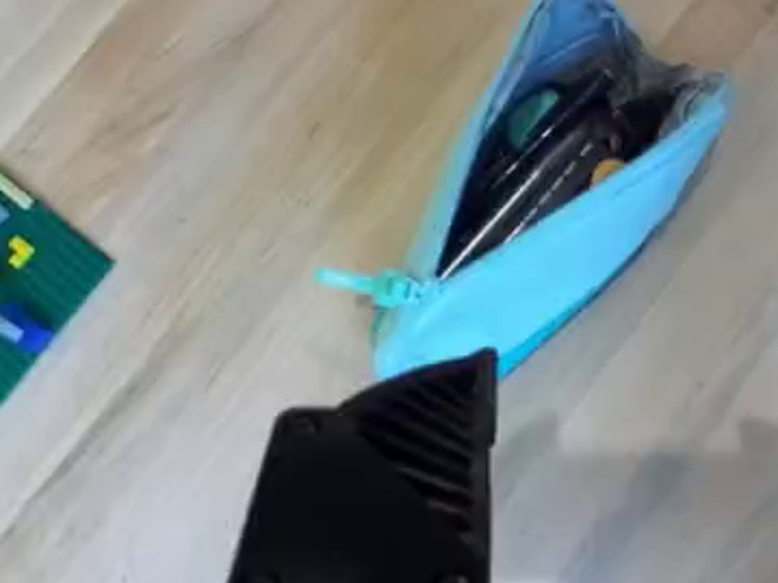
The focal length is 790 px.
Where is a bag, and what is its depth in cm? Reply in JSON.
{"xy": [490, 295], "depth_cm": 38.3}
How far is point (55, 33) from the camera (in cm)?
54.7
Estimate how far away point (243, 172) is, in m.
0.502
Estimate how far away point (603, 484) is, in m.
0.430
